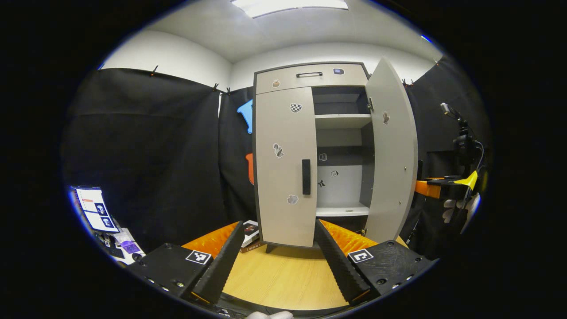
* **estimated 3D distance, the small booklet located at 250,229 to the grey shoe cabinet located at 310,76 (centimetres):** 93.6
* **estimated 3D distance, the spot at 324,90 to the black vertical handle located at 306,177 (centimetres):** 41.9
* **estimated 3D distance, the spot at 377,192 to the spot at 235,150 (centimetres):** 101.6
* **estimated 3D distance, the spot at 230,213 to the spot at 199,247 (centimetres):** 123.2
